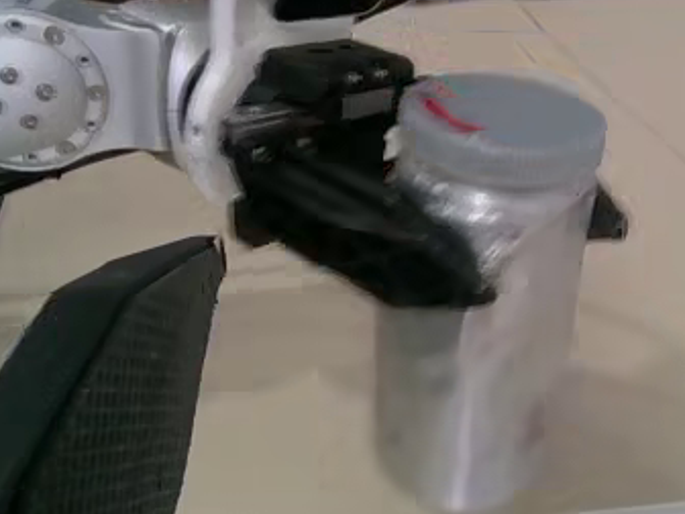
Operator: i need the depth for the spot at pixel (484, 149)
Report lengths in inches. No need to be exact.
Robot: 7
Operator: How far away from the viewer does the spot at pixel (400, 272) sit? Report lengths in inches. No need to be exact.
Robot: 8
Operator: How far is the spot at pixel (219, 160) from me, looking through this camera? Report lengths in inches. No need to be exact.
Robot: 9
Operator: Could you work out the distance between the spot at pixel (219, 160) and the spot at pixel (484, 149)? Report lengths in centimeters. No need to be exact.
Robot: 9
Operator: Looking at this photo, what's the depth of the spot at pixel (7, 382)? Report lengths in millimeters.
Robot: 70
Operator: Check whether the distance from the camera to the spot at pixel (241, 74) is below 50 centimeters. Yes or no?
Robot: yes
